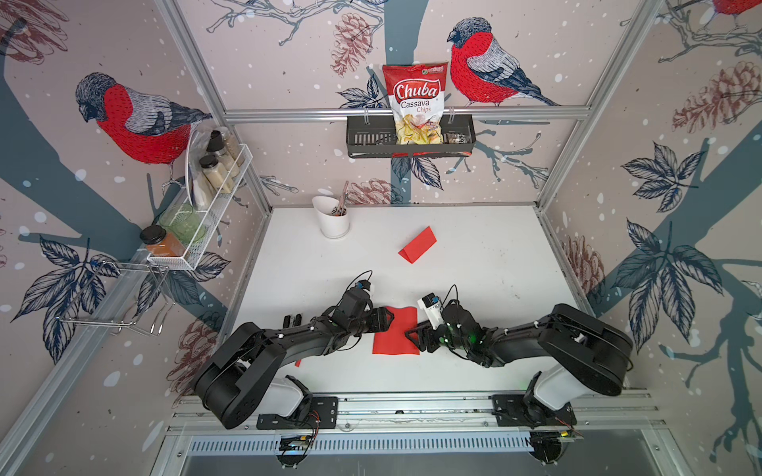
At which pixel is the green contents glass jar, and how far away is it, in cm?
(185, 226), 67.5 cm
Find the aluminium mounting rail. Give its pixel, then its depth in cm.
(366, 427), 74.2 cm
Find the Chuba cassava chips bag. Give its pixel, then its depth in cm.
(416, 92), 81.5 cm
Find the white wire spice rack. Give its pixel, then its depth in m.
(216, 161), 0.771 m
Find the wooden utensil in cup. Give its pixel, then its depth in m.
(340, 210), 1.111 m
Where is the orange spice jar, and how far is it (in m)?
(160, 242), 0.605 m
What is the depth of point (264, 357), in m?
0.448
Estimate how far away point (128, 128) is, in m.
0.641
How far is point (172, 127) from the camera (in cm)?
76.7
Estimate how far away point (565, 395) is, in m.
0.569
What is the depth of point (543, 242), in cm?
112.8
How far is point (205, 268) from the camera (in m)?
0.892
